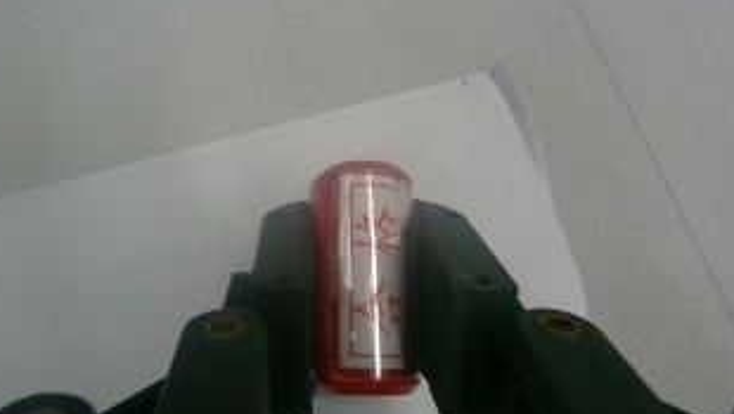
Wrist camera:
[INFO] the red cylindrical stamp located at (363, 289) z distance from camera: 3.5 in
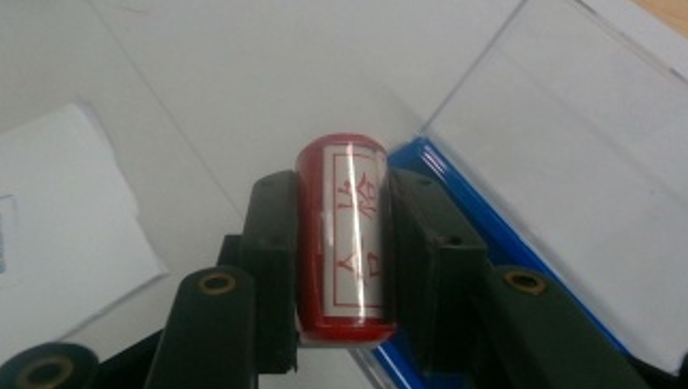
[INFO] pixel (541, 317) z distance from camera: 2.6 in
